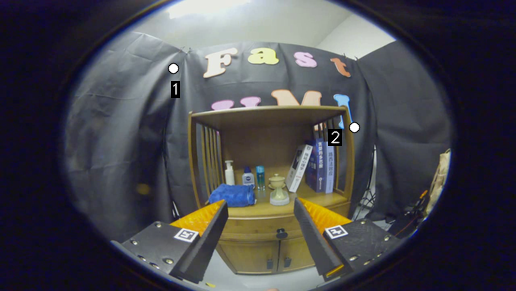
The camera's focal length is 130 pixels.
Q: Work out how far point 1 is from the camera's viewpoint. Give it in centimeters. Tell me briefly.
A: 61 centimetres.
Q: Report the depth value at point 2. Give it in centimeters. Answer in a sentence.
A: Its depth is about 81 centimetres.
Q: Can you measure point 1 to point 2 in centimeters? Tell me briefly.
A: Close to 145 centimetres.
